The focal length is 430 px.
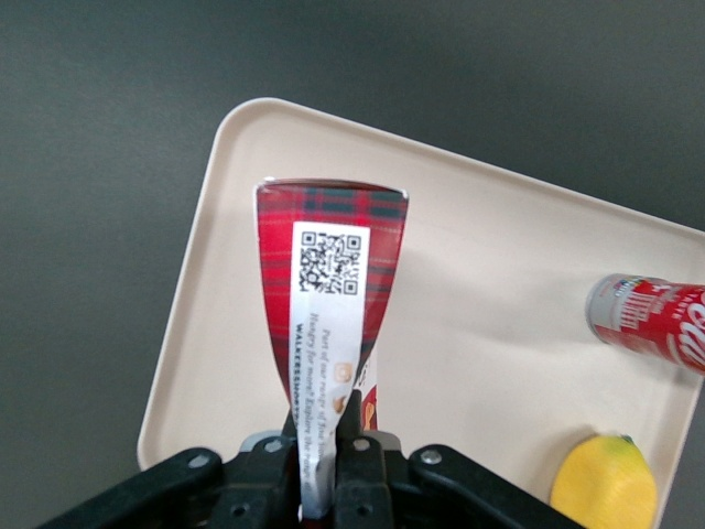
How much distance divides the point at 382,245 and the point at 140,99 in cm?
24.0

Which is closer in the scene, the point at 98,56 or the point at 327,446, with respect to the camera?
the point at 327,446

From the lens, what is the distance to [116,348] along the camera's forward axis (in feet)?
0.922

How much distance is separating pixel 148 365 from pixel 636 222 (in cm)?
36.1

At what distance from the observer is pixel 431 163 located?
0.965ft

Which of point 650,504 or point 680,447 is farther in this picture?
point 680,447

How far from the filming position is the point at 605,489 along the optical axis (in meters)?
0.271

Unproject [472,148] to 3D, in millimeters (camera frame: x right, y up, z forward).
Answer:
(82, 85, 299)

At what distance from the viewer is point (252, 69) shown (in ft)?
0.913

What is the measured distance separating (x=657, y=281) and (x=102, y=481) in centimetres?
38.5

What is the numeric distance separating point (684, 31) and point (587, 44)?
74mm

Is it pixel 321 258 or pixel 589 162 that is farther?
pixel 589 162

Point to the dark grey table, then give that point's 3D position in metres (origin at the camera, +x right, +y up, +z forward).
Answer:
(100, 219), at (-0.164, 0.033, 0.274)

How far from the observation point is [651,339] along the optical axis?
0.248 metres

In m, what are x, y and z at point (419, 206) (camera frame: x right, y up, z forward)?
(0.044, 0.044, 0.296)

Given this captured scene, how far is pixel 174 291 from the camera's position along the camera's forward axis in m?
0.283

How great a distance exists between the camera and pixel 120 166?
273 millimetres

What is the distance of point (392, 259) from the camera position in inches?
4.43

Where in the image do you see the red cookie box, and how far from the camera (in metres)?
(328,331), 0.108 metres
